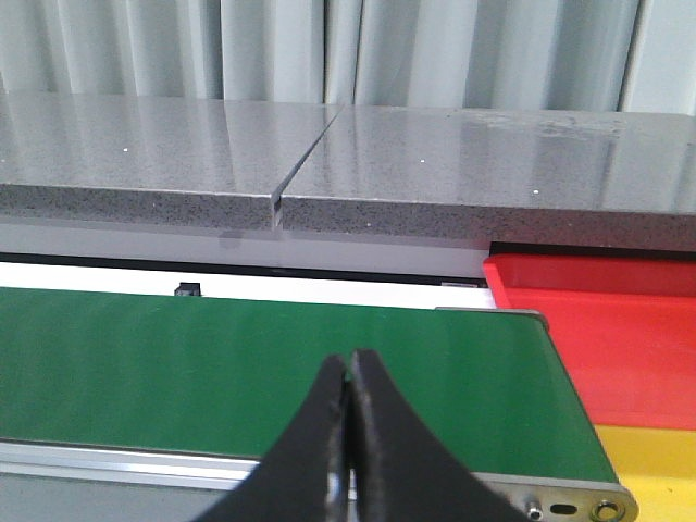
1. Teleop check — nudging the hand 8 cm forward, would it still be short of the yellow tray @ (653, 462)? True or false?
true
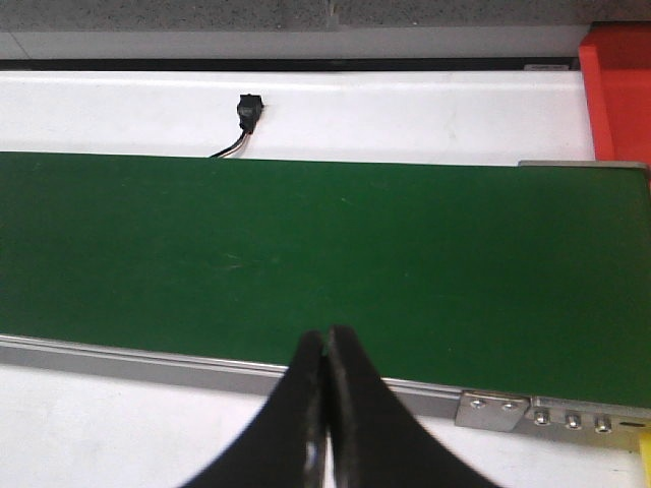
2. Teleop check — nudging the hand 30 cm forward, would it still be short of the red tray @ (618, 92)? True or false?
true
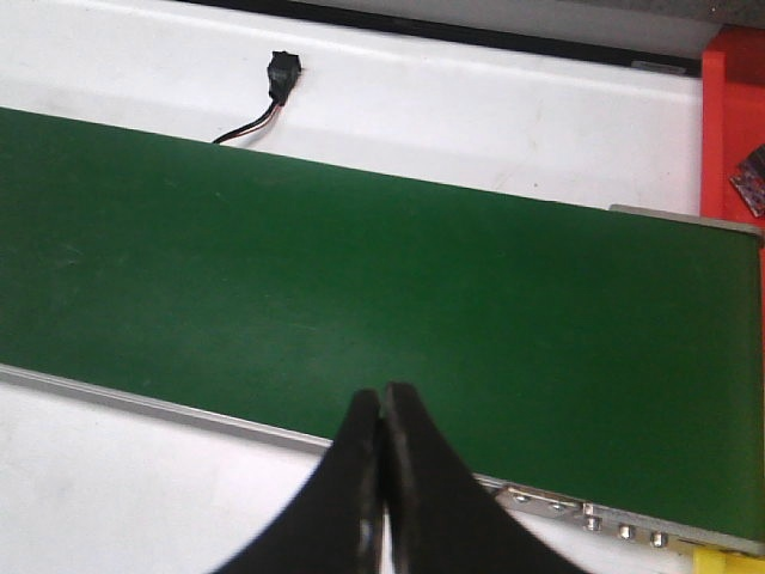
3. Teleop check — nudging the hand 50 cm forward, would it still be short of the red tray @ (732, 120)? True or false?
false
